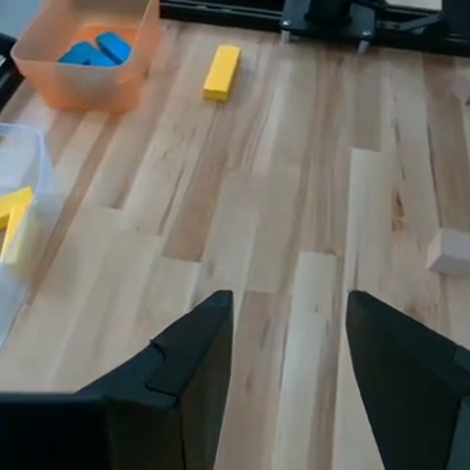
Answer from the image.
As seen in the picture, which way should the gripper move horizontally to make room between itself and the plain wood cube at x=454, y=250? Answer: left
Looking at this image, if the gripper moves 600 mm forward, will the fingertips travel beyond the plain wood cube at x=454, y=250? Answer: yes
